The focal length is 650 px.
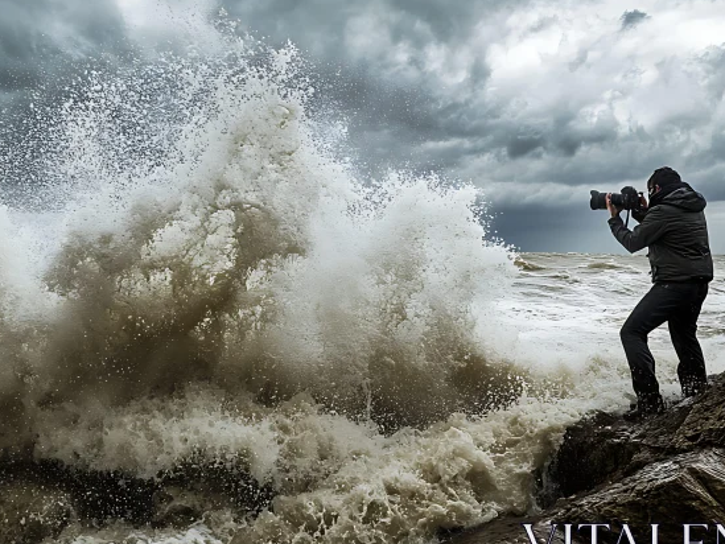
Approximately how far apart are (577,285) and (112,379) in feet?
33.2

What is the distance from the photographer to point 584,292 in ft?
40.7

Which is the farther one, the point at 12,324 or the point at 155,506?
the point at 12,324

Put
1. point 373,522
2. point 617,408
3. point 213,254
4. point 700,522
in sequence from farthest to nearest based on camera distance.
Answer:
point 213,254 > point 617,408 > point 373,522 > point 700,522

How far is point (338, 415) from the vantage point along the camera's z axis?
207 inches

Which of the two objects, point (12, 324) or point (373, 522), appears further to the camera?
point (12, 324)

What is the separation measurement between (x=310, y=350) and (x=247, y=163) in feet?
5.87

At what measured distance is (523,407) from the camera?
5.06 meters

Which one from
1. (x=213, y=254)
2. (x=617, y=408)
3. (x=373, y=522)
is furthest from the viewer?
(x=213, y=254)

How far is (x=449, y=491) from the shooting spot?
165 inches

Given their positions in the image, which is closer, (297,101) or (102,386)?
(102,386)

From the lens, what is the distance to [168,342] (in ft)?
17.8

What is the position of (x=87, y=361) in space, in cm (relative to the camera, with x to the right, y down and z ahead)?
(-222, 72, 520)

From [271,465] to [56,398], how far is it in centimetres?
186

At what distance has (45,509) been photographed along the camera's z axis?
4196mm

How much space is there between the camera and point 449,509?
401 centimetres

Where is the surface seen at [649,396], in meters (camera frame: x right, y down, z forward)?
(1.99, 0.87, 4.57)

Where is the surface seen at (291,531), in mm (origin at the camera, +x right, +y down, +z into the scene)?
(-437, 1584, 3969)

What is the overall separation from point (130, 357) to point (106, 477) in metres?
1.11

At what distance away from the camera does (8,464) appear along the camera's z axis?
4617 mm

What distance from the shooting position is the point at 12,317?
5.12m

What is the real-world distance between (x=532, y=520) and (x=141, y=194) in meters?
4.14

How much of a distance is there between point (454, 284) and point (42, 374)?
366 cm
